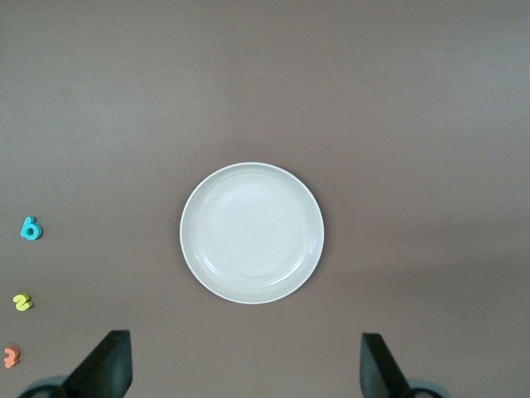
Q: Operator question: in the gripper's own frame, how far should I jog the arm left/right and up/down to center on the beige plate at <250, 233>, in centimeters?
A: Left 2.0 centimeters; down 3.4 centimeters
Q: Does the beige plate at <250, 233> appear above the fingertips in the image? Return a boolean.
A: True
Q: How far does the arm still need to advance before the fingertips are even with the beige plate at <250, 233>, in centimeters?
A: 39.1 centimeters
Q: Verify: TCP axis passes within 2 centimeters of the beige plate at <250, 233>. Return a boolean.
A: False
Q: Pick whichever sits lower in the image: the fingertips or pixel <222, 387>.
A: Pixel <222, 387>
